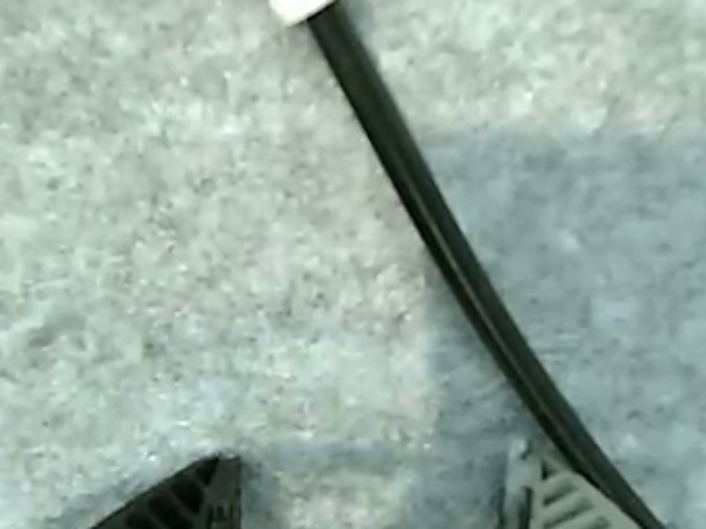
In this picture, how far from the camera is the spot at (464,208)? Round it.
I'd say 11 centimeters.
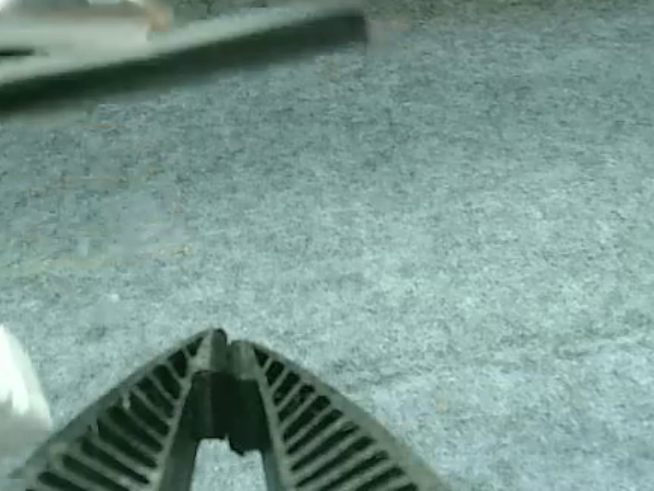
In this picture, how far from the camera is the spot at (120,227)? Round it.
I'd say 26 centimeters.
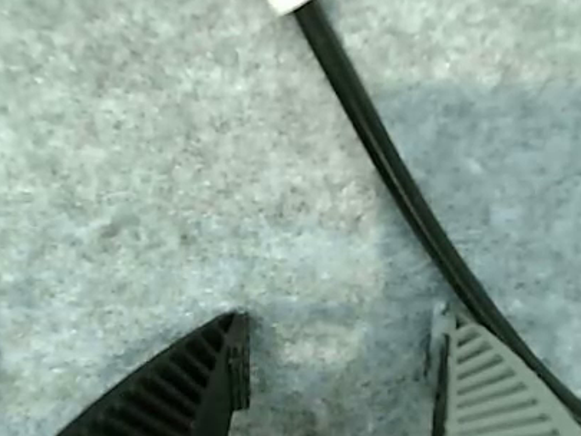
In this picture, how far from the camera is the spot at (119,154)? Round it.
I'd say 11 centimeters.
